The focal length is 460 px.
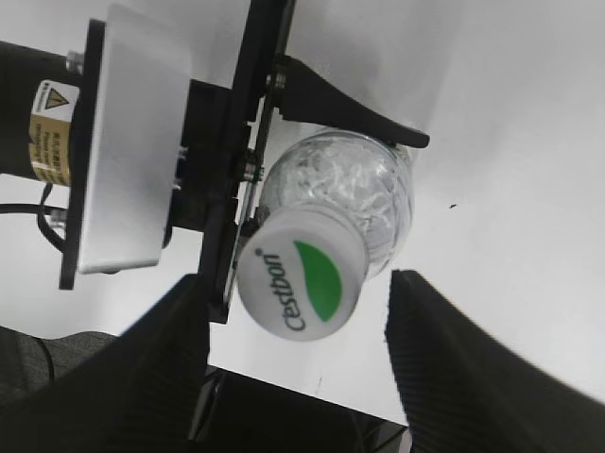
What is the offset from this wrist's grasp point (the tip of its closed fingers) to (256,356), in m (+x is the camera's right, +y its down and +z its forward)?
(-0.035, 0.085, 0.228)

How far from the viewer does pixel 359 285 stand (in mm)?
114

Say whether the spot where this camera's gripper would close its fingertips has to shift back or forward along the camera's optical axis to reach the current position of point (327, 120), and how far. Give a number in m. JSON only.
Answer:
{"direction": "forward", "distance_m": 0.073}

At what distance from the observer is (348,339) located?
1.065ft

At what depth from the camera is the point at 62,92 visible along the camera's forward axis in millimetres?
179

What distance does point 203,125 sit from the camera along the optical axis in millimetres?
175

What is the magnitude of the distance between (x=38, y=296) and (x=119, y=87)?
337mm

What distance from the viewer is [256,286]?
11.6 centimetres

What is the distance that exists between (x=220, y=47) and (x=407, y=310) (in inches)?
9.06

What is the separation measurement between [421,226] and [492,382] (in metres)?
0.220

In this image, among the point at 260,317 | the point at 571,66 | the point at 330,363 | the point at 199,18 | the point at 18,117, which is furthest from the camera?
the point at 330,363

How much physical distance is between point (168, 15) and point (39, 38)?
9.8 centimetres

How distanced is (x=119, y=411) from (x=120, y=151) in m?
0.076

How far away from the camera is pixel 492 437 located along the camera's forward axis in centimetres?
6.2

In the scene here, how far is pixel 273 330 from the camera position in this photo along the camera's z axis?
11.9cm

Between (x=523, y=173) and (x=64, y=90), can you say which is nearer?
(x=64, y=90)

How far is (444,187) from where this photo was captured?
276 mm

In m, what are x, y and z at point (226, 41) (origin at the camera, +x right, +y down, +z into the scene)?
(-0.047, -0.102, 0.281)

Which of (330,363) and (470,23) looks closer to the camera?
(470,23)

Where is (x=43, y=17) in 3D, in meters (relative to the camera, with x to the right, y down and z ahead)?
(-0.171, -0.126, 0.305)

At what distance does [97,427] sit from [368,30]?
0.804ft

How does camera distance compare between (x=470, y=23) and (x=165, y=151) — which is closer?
(x=165, y=151)

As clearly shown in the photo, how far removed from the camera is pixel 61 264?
0.439 feet

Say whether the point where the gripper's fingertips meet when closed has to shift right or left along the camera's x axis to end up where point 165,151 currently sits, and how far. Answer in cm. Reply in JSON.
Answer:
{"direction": "left", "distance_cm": 3.7}

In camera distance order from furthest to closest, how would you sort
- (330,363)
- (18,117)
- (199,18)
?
(330,363) > (199,18) > (18,117)

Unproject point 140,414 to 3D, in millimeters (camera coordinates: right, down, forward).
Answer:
(-25, 32, 72)

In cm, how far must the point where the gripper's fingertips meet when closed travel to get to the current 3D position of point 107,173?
6.2
